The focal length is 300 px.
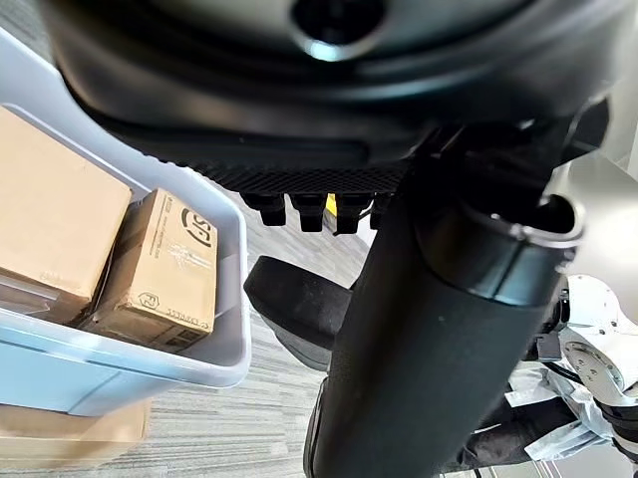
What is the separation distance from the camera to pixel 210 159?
0.062m

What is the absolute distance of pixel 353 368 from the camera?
7.8 cm

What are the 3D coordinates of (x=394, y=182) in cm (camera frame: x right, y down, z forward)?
(1.5, -1.7, 7.5)

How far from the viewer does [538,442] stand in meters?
1.207

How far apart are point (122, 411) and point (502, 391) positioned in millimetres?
686

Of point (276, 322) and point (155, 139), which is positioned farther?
point (276, 322)

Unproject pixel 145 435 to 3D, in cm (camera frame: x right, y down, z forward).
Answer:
(-34.9, 33.9, 56.5)

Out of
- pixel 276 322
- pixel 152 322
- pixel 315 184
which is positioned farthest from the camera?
pixel 152 322

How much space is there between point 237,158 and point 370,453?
0.080 metres

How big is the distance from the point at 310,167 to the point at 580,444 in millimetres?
1687

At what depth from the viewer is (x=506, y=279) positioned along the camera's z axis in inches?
1.98

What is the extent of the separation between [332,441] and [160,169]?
2.124 feet

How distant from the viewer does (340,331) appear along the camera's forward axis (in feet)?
0.283

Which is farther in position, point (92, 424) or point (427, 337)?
point (92, 424)

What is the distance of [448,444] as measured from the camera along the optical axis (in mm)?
75

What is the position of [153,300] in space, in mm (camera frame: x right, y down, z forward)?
(-270, 71, 457)

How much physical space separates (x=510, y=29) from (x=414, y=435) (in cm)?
8.1

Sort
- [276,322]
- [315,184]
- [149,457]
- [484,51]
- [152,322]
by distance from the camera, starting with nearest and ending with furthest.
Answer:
[484,51] < [315,184] < [276,322] < [152,322] < [149,457]

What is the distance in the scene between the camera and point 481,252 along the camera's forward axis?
5.0cm

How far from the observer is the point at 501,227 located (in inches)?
1.89

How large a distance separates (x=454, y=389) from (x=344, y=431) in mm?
35

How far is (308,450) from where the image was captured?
0.367 ft

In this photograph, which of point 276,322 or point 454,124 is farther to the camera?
point 276,322
